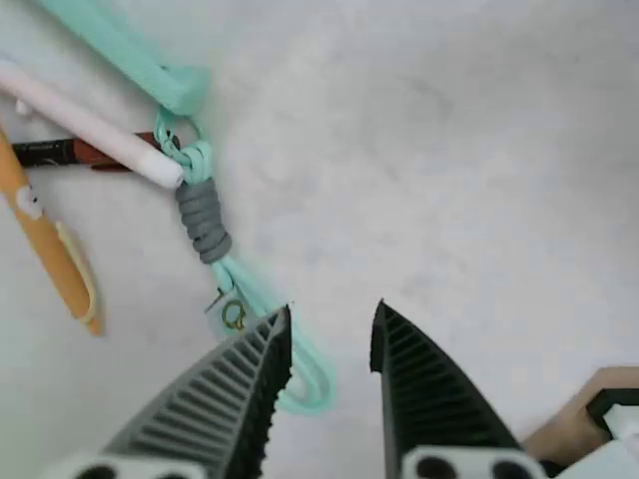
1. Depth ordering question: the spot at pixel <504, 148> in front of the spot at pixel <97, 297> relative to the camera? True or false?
True.
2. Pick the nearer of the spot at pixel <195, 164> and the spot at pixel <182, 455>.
The spot at pixel <182, 455>.
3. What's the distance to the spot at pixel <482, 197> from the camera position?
About 19 centimeters.
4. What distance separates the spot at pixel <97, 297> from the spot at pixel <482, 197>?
About 18 centimeters.
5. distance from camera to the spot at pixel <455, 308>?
About 21 centimeters.
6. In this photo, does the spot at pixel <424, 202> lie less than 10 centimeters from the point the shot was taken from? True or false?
False.
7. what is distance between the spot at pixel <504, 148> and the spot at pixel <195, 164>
About 13 centimeters.
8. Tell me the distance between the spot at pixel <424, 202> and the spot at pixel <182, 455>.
About 14 centimeters.
